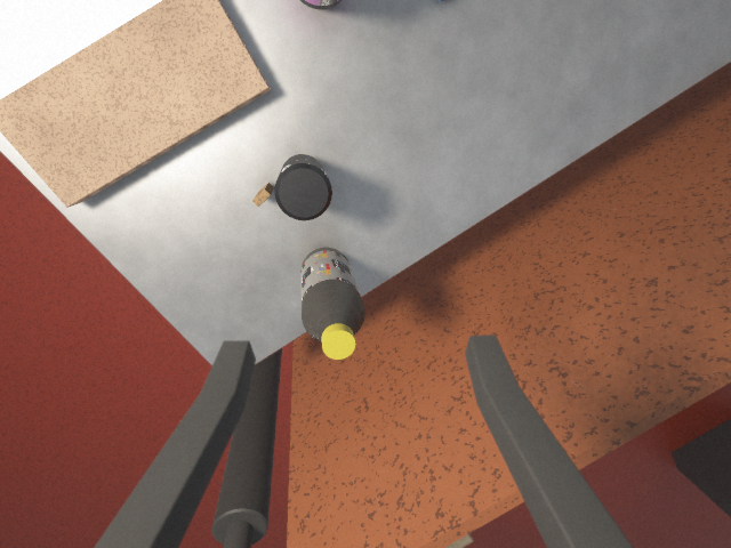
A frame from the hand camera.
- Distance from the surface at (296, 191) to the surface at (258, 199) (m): 0.088 metres
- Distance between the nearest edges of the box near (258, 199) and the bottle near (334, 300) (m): 0.091 metres
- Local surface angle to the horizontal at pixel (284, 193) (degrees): 2 deg
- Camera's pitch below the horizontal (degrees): 67 deg
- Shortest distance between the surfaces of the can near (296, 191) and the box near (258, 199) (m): 0.011 metres
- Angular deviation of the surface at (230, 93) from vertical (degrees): 90 deg
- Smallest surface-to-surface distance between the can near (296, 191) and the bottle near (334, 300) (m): 0.069 metres
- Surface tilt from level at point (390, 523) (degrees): 90 deg
